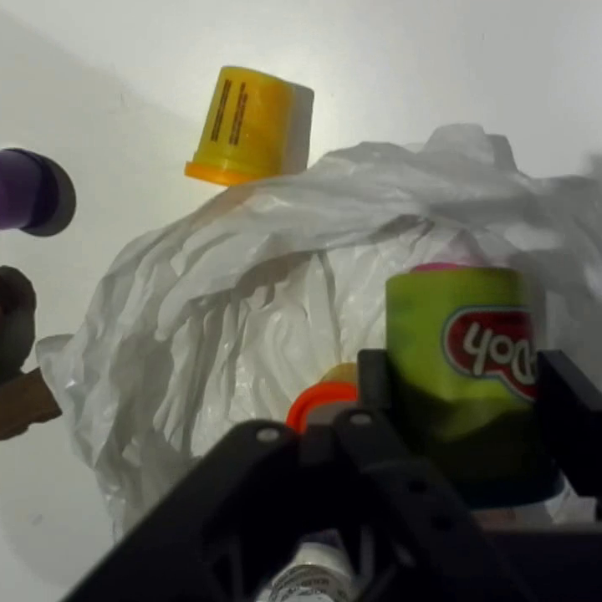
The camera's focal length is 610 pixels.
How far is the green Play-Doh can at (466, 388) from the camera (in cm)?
14.9
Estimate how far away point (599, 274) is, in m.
0.254
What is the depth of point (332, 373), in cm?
32.7
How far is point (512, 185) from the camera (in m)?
0.244
